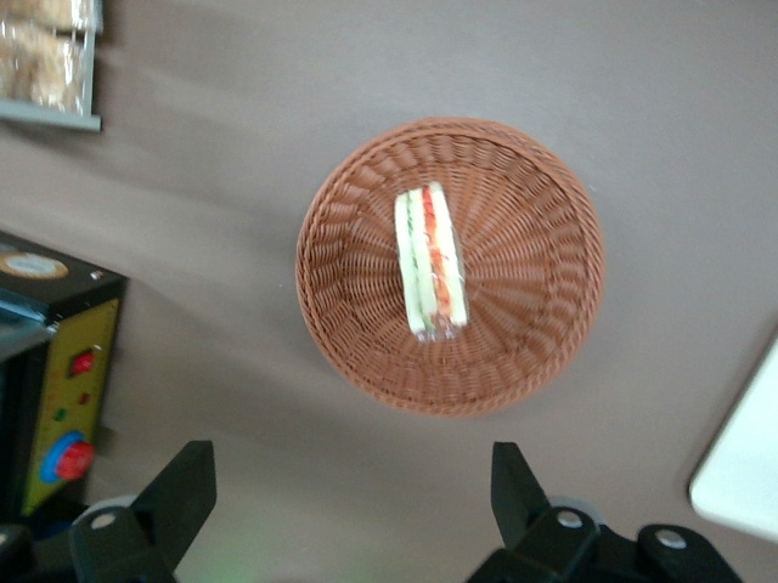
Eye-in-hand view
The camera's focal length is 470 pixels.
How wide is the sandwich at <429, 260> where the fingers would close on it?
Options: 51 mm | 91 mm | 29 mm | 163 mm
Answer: 51 mm
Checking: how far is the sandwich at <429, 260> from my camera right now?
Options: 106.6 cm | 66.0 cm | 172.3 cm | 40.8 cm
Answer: 40.8 cm
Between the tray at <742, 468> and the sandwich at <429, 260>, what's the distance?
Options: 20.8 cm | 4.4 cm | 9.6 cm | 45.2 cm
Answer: 45.2 cm
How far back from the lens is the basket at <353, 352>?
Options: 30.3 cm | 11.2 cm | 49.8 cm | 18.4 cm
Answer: 49.8 cm
